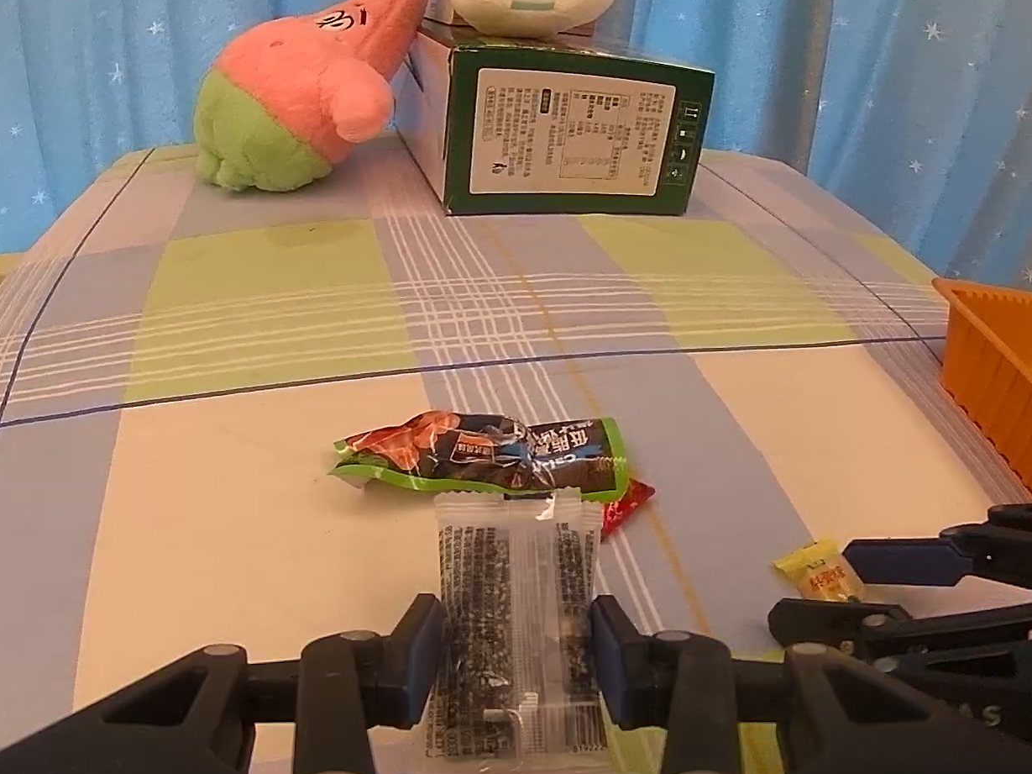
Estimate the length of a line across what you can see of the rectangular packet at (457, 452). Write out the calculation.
Physical size ≈ 11.2 cm
Opposite edges: (335, 447), (625, 461)
Apparent size = √((625 - 335)² + (461 - 447)²) = 290 px
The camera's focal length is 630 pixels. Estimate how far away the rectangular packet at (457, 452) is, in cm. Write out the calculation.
Distance from the camera = focal length × physical size / apparent size = 630 × 11.2 / 290 = 24.3 cm
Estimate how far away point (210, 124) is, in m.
0.388
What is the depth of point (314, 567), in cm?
21.0
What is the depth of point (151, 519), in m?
0.212
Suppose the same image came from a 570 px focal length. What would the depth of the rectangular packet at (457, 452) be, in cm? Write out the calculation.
Distance from the camera = focal length × physical size / apparent size = 570 × 11.2 / 290 = 22.0 cm
